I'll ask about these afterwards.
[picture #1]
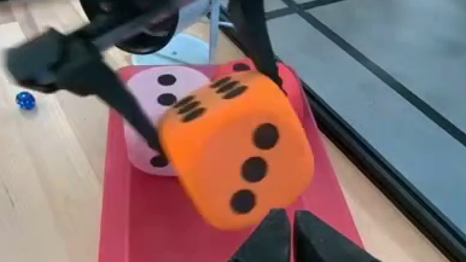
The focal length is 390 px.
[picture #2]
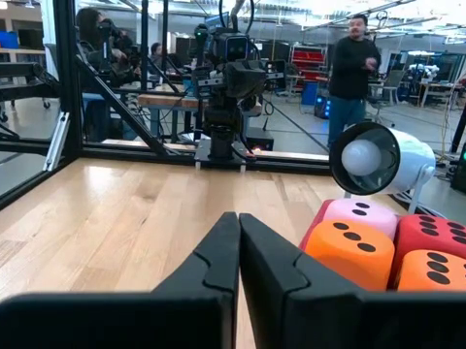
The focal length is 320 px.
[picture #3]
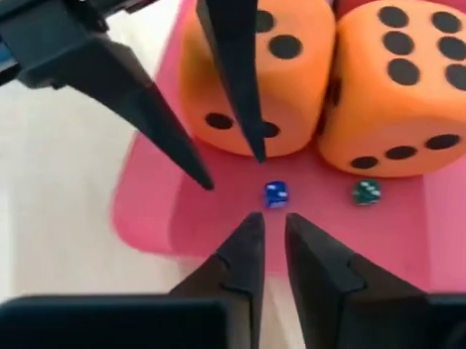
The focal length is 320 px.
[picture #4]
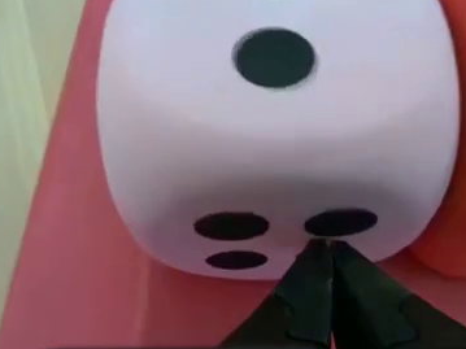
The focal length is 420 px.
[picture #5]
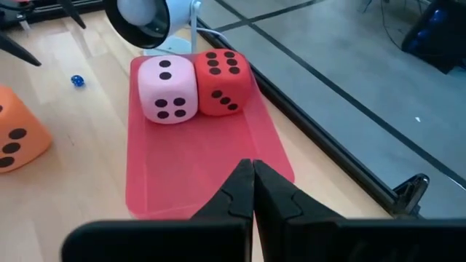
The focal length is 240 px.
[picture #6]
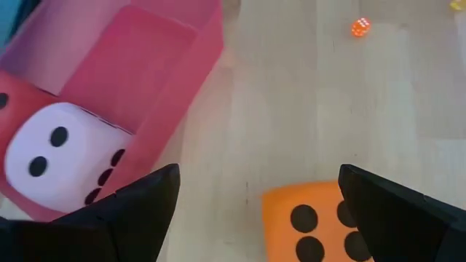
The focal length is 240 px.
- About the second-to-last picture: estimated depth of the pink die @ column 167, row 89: 32.1 cm
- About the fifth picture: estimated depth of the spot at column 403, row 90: 191.6 cm
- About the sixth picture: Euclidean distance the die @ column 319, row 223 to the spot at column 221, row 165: 12.3 cm
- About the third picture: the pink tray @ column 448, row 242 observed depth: 19.7 cm
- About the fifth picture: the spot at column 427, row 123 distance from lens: 172.1 cm
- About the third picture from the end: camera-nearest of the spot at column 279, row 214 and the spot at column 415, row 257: The spot at column 279, row 214
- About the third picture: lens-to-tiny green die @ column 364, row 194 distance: 20.0 cm
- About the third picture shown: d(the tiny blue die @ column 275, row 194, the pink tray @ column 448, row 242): 11.4 cm
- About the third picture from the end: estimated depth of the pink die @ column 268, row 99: 8.1 cm
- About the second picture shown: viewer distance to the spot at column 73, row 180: 60.6 cm
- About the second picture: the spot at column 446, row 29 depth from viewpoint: 468.1 cm
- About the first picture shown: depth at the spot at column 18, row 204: 35.8 cm
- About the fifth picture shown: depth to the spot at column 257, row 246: 28.5 cm
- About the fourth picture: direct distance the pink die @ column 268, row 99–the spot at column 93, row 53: 13.4 cm
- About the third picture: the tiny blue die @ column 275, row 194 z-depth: 20.2 cm
